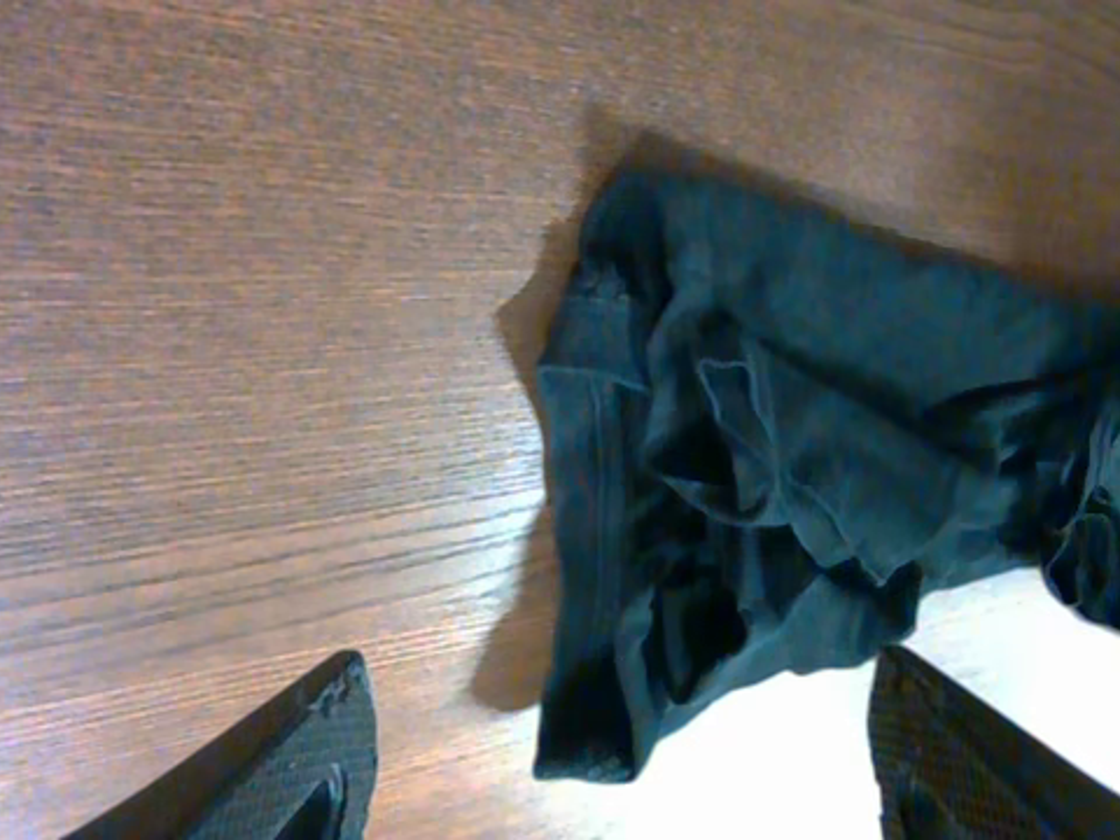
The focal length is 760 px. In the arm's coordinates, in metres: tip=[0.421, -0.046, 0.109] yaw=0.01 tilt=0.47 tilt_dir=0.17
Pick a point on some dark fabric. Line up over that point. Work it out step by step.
Dark fabric: pixel (862, 428)
Where the gripper would land: (412, 395)
Error right in the image ≈ 0.131 m
Error up in the image ≈ -0.023 m
Image right, in the arm's axes = (cos(yaw), sin(yaw)) = (cos(0.01), sin(0.01)) = (1.000, 0.010)
Image up, in the arm's axes = (-sin(yaw), cos(yaw)) = (-0.010, 1.000)
Move = error right * image right + error up * image up = 0.131 * (1.000, 0.010) + (-0.023) * (-0.010, 1.000) = (0.131, -0.022) m
Target = tip + move = (0.421, -0.046) + (0.131, -0.022) = (0.552, -0.068) m
Distance to move = sqrt(0.131^2 + (-0.022)^2) = 0.133 m
Already lined up (within 0.02 m)? 0.133 >= 0.02, so no
